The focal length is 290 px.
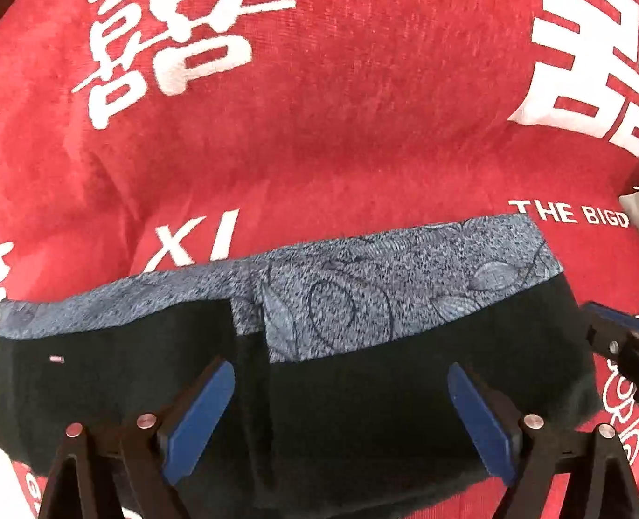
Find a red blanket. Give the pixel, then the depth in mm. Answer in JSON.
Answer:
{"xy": [338, 126], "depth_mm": 206}

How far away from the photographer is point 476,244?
0.542 feet

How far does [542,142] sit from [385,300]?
0.245 meters

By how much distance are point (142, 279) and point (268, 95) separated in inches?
6.63

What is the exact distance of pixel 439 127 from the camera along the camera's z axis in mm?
207

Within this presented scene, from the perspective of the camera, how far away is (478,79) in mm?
163

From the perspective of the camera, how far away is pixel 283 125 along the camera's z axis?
0.657 ft

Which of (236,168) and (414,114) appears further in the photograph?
(236,168)

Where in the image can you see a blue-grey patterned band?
(362, 289)

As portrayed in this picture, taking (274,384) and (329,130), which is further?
(329,130)

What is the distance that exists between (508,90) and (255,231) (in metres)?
0.244

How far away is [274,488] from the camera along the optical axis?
119mm

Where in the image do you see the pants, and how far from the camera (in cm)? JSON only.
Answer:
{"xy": [385, 420], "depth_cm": 12.6}

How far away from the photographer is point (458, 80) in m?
0.166

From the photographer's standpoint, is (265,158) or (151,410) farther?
(265,158)

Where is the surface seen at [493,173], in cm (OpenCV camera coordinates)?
(17.1, -9.0, 24.1)

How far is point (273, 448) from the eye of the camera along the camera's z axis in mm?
129

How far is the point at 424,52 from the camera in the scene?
0.149m

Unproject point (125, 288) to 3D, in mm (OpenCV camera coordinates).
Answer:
(-159, 21, 196)

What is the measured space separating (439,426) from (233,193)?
0.244m
